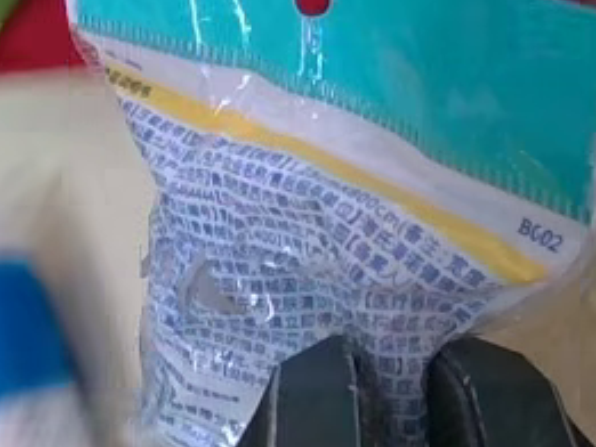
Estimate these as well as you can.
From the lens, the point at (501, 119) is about 8.7 cm away.
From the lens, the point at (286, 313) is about 9.9 cm away.
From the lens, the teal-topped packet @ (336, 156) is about 9.4 cm away.
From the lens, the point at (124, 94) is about 10.6 cm away.
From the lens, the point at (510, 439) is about 7.1 cm away.
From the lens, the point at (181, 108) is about 10.3 cm away.
